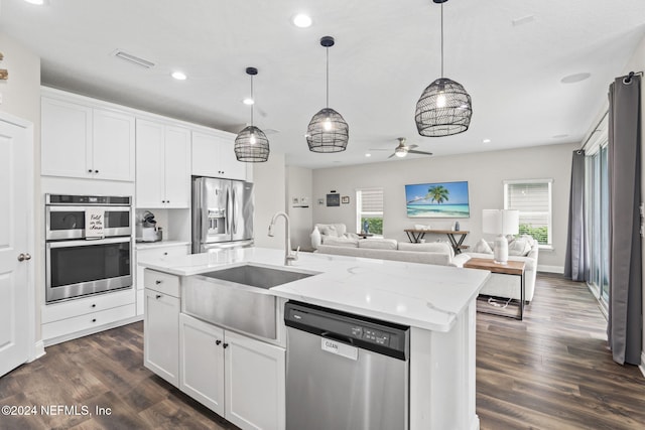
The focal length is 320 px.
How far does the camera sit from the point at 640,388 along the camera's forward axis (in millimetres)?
2287

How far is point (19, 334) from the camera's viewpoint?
2.60m

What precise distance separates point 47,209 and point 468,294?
354 centimetres

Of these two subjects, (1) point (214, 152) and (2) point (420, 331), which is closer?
(2) point (420, 331)

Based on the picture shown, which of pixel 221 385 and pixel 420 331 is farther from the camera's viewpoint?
pixel 221 385

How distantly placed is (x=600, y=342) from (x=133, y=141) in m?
5.34

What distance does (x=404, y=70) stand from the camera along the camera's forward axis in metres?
3.13

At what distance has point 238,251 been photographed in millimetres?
3051

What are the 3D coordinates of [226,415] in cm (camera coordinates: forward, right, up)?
(183, -56, -116)

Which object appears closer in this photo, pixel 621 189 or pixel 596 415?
pixel 596 415

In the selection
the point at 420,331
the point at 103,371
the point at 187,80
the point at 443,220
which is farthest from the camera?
the point at 443,220

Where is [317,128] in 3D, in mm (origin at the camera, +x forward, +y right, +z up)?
(2338, -34, 641)

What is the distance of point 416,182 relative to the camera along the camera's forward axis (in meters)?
8.37

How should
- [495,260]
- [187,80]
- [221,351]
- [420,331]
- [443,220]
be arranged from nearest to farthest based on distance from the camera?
1. [420,331]
2. [221,351]
3. [187,80]
4. [495,260]
5. [443,220]

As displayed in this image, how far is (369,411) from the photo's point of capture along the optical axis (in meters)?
1.27

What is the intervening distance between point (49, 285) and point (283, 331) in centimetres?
274

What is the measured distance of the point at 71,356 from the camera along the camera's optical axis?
2.79 meters

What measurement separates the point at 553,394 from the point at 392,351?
1867 millimetres

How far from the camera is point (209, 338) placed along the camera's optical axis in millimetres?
1911

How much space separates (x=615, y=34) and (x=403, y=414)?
3223 mm

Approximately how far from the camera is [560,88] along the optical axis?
357 centimetres

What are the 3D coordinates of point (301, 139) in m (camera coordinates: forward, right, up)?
(6.07, -0.40, 1.45)

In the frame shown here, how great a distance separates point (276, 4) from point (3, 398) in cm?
326
